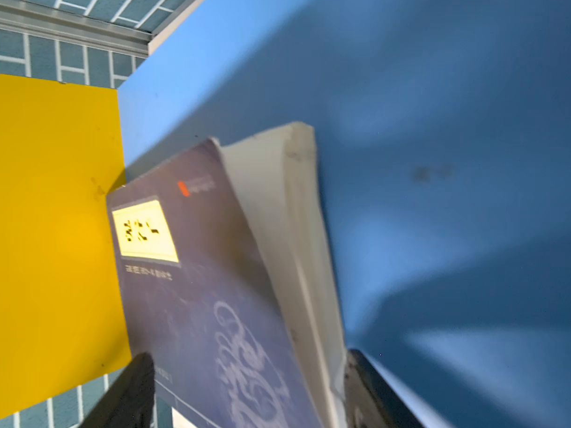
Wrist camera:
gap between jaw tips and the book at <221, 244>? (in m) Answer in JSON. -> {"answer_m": 0.040}
